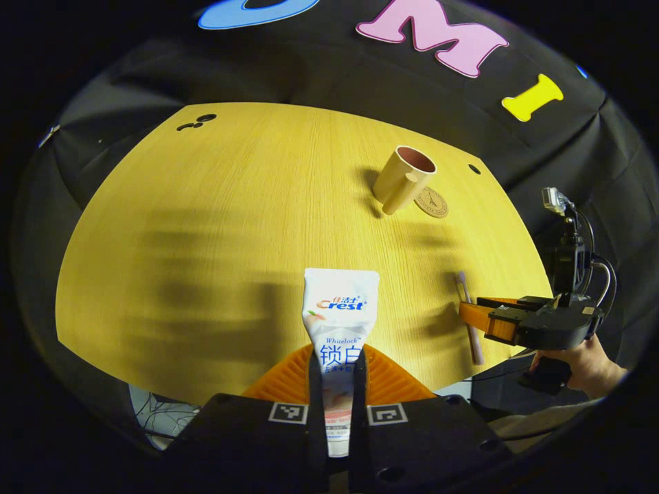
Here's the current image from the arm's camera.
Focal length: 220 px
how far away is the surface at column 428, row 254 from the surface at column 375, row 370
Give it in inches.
11.3

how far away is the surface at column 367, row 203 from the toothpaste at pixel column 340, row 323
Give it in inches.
11.4

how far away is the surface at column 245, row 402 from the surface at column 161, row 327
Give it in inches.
8.6

